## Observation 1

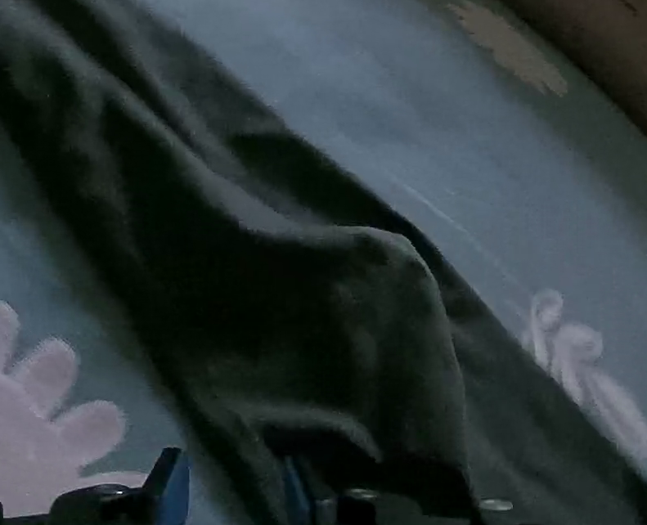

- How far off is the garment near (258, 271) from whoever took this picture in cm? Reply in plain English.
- That's 23.3 cm.
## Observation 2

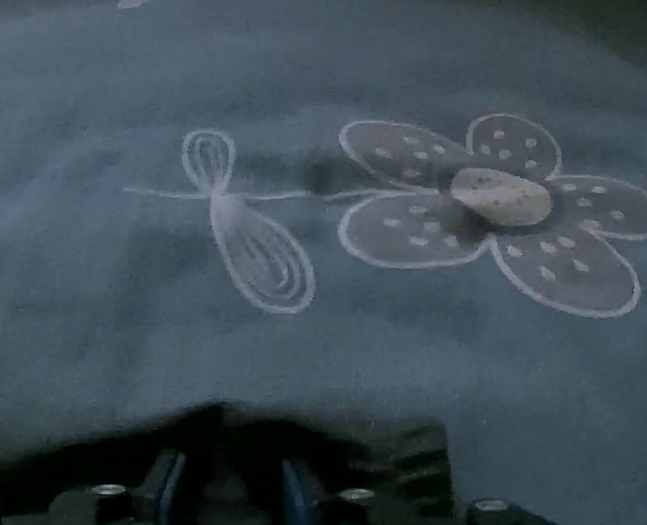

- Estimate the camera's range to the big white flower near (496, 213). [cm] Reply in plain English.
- 26.1 cm or so.
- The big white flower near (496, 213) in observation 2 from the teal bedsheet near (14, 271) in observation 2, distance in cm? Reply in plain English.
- Close to 20.3 cm.
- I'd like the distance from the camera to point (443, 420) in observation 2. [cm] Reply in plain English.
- Close to 17.9 cm.
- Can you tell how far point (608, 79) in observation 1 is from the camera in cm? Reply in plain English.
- Around 65.1 cm.
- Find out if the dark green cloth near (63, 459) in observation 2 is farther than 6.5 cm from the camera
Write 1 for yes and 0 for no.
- 1
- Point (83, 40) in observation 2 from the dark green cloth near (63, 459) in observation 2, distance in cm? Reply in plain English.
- roughly 32.4 cm
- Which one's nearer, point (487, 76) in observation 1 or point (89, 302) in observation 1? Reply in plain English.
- It looks like point (89, 302) in observation 1 is nearer.
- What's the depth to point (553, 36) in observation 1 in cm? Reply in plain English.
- Looks like 66.6 cm.
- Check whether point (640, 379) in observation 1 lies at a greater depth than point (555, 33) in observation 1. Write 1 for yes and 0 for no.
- 0
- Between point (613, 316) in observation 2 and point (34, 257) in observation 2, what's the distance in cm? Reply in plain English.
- roughly 22.9 cm
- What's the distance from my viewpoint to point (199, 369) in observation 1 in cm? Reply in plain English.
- I'd say 21.2 cm.
